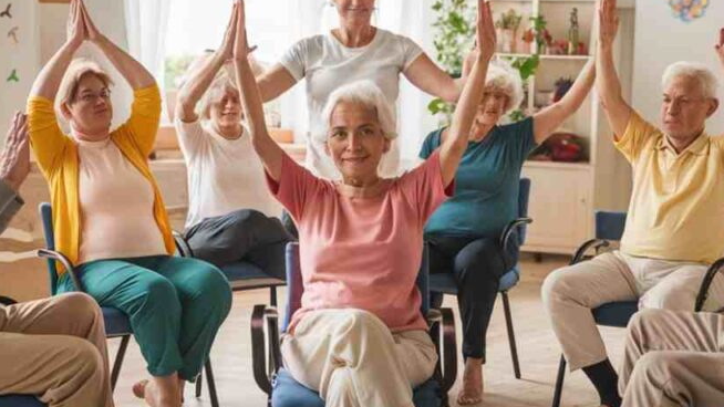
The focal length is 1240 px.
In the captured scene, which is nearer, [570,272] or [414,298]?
[414,298]

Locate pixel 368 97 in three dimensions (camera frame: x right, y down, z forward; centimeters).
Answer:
(2, -29, 338)

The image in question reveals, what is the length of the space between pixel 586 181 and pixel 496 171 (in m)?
3.15

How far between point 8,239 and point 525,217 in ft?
8.20

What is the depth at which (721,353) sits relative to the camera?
317 centimetres

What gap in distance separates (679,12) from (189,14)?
2876 millimetres

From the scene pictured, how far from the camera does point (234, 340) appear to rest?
18.6ft

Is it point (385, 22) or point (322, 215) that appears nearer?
point (322, 215)

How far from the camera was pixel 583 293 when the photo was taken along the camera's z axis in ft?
13.8

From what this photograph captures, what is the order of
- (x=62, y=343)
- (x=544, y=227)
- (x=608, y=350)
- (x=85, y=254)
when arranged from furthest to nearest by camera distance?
(x=544, y=227)
(x=608, y=350)
(x=85, y=254)
(x=62, y=343)

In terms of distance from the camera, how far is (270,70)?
4.68 m

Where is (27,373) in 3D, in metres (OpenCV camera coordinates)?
(-0.82, 0.42, 3.02)

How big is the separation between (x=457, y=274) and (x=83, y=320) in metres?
1.64

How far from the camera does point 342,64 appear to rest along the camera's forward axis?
4.62 meters

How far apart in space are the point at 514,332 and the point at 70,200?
92.8 inches

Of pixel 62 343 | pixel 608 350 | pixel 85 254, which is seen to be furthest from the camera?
pixel 608 350

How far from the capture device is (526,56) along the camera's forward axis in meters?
7.87

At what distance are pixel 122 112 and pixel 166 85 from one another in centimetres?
95

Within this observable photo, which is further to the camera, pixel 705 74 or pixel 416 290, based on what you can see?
pixel 705 74

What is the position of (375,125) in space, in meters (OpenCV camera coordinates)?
(0.04, -0.21, 3.40)

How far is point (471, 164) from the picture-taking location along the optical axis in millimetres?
4740

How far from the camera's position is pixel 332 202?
11.2 ft

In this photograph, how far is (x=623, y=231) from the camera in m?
4.53
